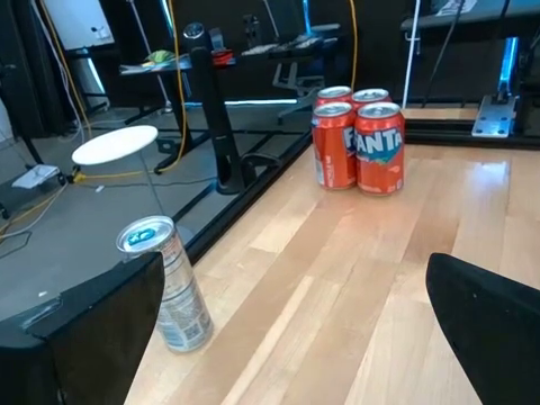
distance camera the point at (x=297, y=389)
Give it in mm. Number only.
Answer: 311
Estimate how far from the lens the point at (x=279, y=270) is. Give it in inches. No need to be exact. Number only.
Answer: 18
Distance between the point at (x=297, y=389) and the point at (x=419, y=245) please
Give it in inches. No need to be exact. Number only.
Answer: 9
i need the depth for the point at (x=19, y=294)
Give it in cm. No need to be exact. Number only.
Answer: 205
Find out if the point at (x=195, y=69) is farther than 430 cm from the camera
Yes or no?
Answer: No.
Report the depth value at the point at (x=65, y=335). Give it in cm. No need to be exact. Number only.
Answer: 6
